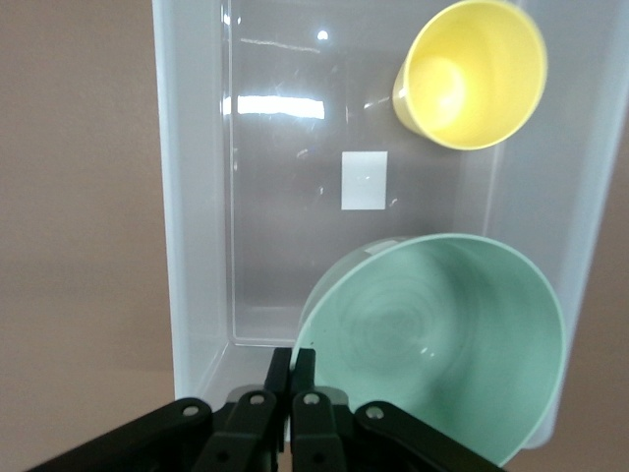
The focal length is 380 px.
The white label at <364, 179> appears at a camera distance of 30.3 centimeters.
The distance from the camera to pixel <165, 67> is 19.1 centimeters.
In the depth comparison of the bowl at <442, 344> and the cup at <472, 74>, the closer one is the bowl.
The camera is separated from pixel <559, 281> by 28.3 centimeters.
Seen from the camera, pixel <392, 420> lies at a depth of 10.6 centimeters.
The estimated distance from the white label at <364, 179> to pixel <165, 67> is 16.5 centimeters.
